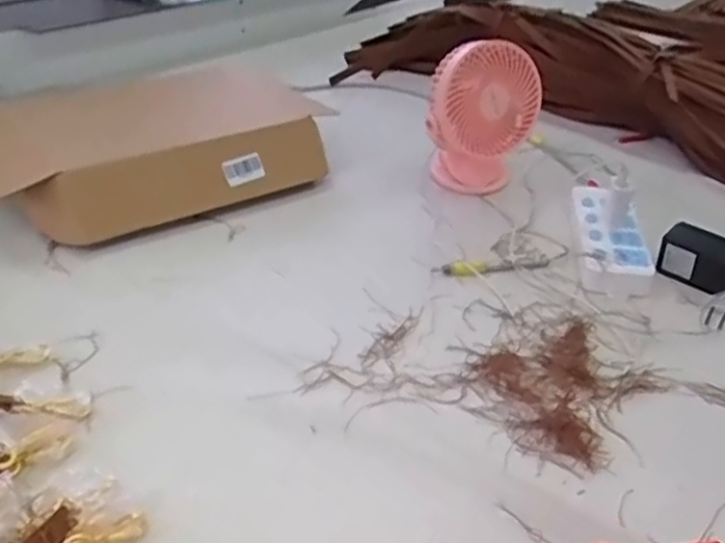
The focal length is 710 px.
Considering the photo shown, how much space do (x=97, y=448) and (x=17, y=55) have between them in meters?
0.75

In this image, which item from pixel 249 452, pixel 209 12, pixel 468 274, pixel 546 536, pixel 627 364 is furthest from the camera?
pixel 209 12

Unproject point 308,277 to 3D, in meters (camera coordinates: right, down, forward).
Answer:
(-0.055, 0.006, 0.727)

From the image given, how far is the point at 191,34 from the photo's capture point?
1.38 metres

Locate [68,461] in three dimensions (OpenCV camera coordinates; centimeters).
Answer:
(-21.7, 14.1, 53.3)

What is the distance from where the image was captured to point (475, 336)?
0.65 meters

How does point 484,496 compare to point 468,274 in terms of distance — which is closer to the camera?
point 484,496

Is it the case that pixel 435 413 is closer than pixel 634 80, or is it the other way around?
pixel 435 413

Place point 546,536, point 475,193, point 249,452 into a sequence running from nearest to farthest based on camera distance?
1. point 546,536
2. point 249,452
3. point 475,193

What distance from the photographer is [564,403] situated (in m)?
0.57

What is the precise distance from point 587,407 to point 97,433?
388 mm

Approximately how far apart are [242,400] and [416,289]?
22.4cm

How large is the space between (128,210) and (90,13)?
603 mm

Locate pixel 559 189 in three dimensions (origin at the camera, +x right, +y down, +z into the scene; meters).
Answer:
(0.249, -0.104, 0.881)

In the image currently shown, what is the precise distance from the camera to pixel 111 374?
0.61m

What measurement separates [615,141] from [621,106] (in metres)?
0.06

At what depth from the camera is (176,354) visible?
630mm

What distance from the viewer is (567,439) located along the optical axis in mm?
539

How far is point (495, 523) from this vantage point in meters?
0.48

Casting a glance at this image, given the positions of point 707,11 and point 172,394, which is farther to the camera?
point 707,11

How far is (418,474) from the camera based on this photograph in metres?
0.52

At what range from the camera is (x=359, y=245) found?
2.567 ft

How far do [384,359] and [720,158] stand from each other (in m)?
0.59
